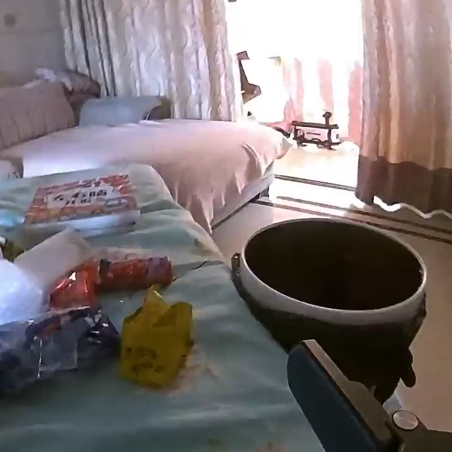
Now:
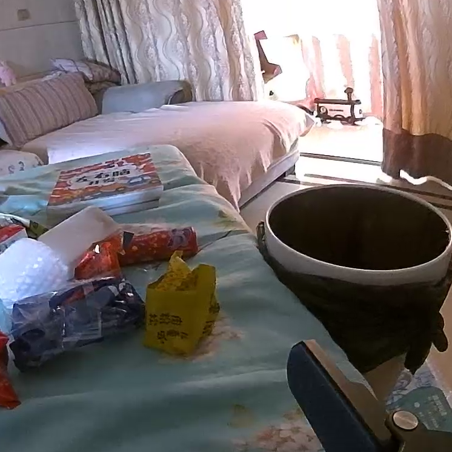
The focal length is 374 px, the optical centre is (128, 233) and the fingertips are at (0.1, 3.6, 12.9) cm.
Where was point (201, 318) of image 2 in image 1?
[176, 353]
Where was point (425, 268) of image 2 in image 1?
[397, 308]
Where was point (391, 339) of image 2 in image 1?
[361, 375]
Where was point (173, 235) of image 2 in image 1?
[149, 264]
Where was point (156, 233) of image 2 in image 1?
[132, 261]
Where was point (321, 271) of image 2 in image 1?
[295, 309]
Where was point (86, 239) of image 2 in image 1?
[62, 264]
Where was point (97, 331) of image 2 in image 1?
[73, 361]
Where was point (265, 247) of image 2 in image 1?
[240, 280]
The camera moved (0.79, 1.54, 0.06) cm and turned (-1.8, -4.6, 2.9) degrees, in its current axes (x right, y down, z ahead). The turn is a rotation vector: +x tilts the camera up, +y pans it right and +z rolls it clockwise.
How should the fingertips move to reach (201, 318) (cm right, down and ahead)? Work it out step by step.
Same point in image 1: (176, 353)
Lens distortion: too large to triangulate
Depth by eye: about 24.0 cm
Right of the camera: about 4.8 cm
Down from the camera: about 5.7 cm
From the fingertips = (right, down, depth) - fingertips = (4.8, 5.7, 24.0) - (0.1, 3.6, 12.9) = (4.7, 2.1, 11.1) cm
Is that point where the fingertips would close? no
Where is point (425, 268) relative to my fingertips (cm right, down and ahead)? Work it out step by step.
Same point in image 1: (397, 308)
Lens distortion: too large to triangulate
Depth by eye: about 21.9 cm
Right of the camera: about 22.7 cm
Down from the camera: about 2.7 cm
From the fingertips = (right, down, depth) - fingertips = (22.7, 2.7, 21.9) - (0.1, 3.6, 12.9) = (22.6, -0.9, 9.0) cm
Is that point where the fingertips would close? no
